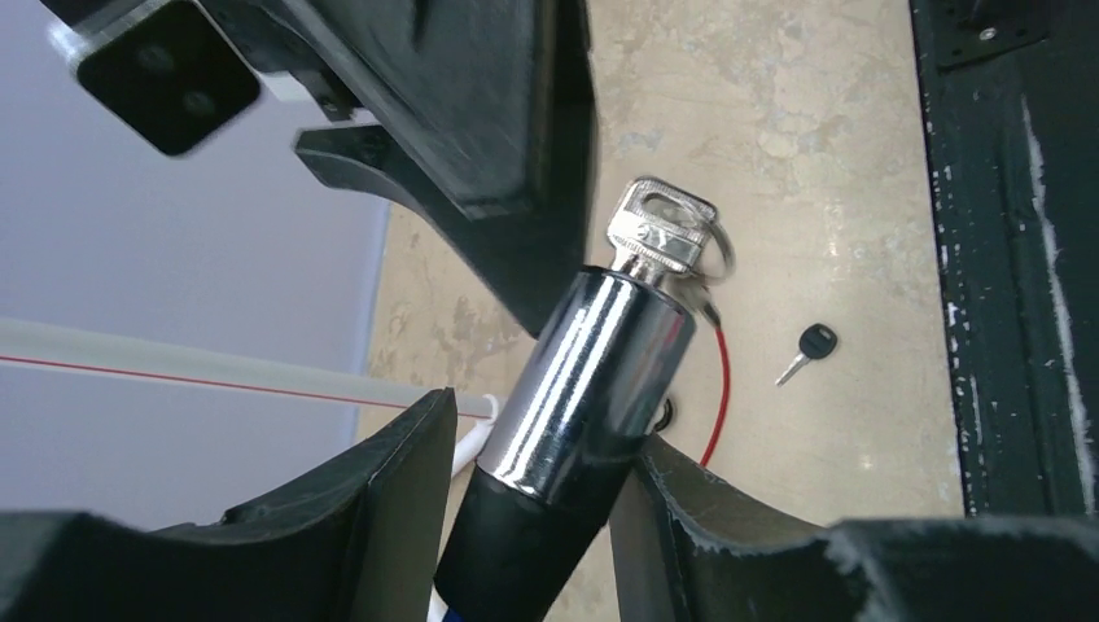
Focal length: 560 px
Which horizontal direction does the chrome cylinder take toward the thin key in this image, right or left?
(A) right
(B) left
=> A
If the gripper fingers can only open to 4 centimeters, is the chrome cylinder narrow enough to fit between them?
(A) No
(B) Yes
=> B
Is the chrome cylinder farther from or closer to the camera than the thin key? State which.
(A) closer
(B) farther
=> A
